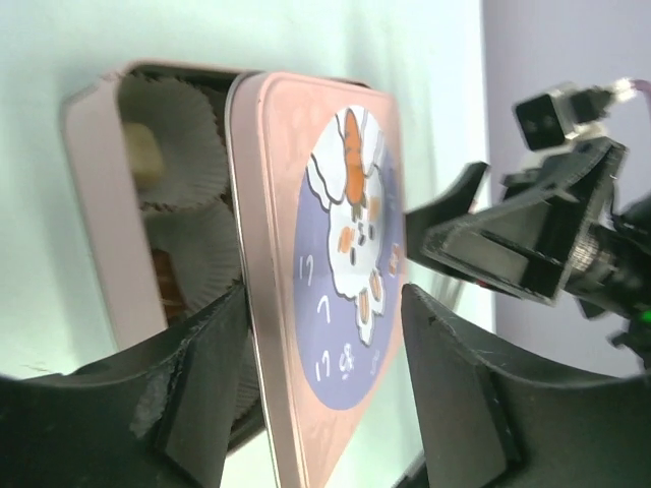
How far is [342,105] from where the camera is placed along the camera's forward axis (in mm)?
185

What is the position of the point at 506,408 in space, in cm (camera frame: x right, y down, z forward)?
(2.8, 2.6, 6.3)

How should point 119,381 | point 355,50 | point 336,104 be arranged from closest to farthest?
point 119,381
point 336,104
point 355,50

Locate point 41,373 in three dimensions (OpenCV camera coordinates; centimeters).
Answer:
(-12.8, 5.6, 17.5)

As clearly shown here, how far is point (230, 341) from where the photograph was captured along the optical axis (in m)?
0.12

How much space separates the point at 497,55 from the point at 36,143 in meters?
0.67

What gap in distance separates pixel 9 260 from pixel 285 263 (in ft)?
0.40

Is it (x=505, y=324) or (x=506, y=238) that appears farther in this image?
(x=505, y=324)

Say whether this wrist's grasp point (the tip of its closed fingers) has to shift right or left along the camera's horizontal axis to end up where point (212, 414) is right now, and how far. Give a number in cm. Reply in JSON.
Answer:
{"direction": "left", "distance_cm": 2.9}

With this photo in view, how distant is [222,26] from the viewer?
23.9cm

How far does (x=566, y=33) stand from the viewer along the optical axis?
1.900 feet

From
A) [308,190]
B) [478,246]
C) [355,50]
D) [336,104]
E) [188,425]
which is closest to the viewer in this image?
[188,425]

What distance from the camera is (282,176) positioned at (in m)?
0.14

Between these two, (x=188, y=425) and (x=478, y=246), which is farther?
(x=478, y=246)

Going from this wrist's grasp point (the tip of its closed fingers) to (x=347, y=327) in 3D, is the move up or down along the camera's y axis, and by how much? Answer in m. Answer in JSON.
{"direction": "down", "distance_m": 0.022}

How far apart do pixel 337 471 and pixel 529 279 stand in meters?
0.23

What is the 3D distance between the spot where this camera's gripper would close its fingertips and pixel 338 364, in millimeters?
52

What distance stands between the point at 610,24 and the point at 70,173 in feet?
2.25

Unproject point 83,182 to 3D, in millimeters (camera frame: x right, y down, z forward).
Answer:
(-110, -29, 176)

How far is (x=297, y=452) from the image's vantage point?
0.15 m

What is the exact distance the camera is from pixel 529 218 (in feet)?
0.75

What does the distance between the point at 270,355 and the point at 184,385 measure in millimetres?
61

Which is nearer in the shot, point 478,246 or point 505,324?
point 478,246

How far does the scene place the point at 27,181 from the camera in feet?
0.55

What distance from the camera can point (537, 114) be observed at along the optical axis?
291 mm

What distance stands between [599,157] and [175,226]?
239mm

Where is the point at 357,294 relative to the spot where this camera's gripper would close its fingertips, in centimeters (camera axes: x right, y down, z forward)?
(1.7, 0.7, 5.9)
